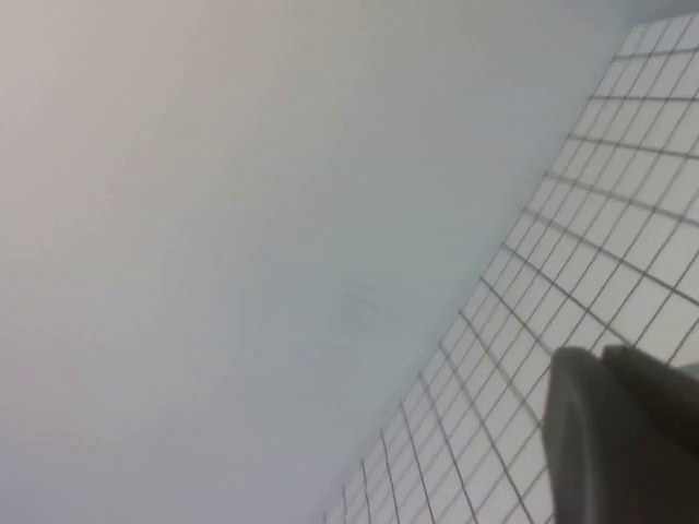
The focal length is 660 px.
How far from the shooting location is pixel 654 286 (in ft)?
1.67

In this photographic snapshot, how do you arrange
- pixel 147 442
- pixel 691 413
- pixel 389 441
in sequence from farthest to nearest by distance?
pixel 389 441 > pixel 147 442 > pixel 691 413

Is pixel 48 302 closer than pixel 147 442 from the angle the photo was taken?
Yes

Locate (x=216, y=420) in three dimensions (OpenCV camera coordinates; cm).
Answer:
(-15.0, 16.7, 76.6)

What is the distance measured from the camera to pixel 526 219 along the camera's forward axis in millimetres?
739

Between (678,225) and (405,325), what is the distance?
0.32 meters

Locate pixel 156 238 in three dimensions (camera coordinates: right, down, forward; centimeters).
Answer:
(-19.3, -3.8, 67.3)

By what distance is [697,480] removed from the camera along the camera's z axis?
0.211 feet

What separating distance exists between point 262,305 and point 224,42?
0.889ft

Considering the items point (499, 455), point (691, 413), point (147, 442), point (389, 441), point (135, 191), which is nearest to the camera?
point (691, 413)

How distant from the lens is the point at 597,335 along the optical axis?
1.789 ft

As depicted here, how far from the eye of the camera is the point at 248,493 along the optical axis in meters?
0.81

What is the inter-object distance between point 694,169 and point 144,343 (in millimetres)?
552

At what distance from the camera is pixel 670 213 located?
1.781 ft

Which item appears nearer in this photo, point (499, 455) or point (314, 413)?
point (499, 455)

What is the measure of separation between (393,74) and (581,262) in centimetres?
25.7

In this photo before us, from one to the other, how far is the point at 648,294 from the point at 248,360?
421 millimetres

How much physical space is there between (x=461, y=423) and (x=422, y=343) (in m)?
0.11

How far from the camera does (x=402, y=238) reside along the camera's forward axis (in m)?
0.72

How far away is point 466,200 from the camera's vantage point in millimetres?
714

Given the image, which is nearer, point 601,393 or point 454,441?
point 601,393

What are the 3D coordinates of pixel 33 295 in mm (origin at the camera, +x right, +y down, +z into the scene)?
(-320, 20, 681)

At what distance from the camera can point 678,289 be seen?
481 mm
